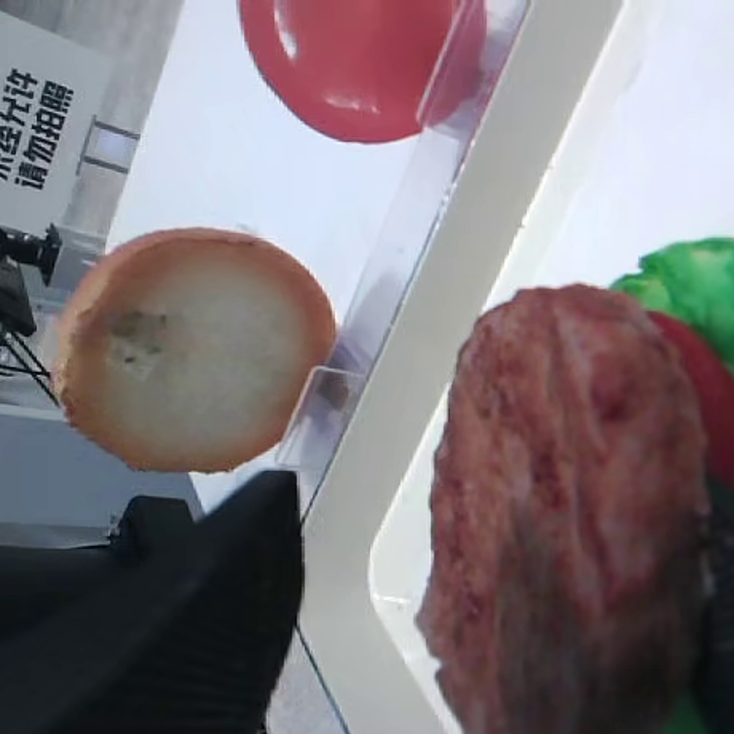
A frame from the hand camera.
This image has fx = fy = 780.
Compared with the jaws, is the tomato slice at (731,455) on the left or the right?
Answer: Right
